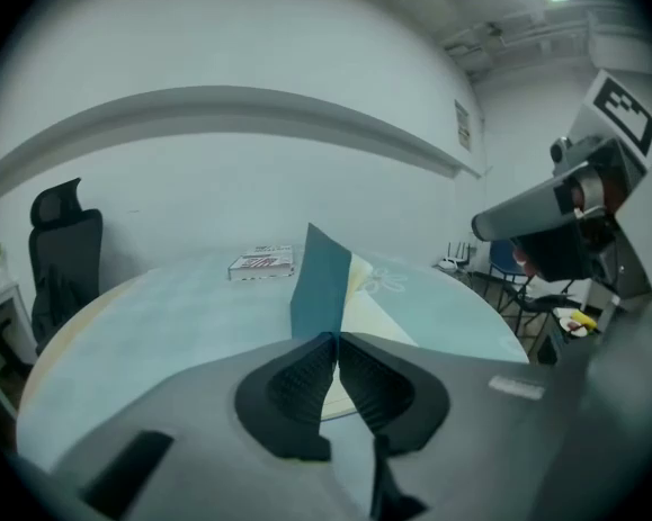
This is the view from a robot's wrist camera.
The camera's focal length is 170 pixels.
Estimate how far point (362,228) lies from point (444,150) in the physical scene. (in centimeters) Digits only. 106.4
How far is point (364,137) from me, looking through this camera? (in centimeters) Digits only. 94.0
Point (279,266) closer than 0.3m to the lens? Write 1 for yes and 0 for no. 0
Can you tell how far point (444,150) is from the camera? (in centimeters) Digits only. 110.7
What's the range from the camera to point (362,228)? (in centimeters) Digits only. 110.2
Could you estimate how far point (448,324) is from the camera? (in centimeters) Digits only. 24.4
